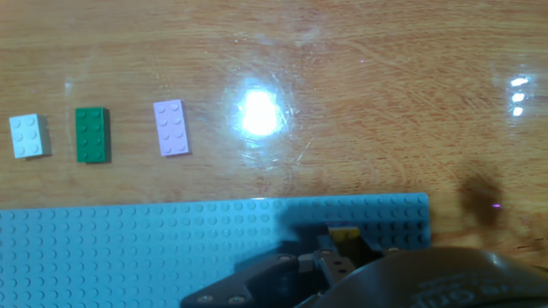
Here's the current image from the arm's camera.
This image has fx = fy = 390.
Width-wise, the purple block at (168, 109) comes in at 1.6 centimeters.
At its longest, the purple block at (168, 109) measures roughly 3.2 centimeters.
As far as I can tell, the blue Lego block at (128, 256) is 23.1 centimeters from the camera.
From the lens, the purple block at (168, 109) is about 23.0 centimeters away.
